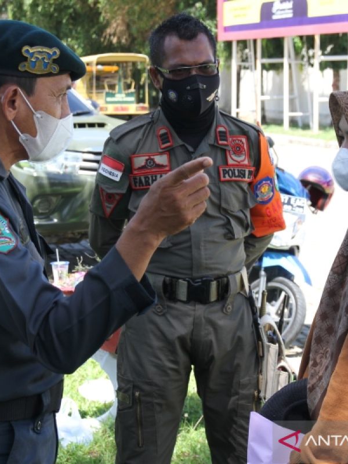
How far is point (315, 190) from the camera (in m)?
6.09
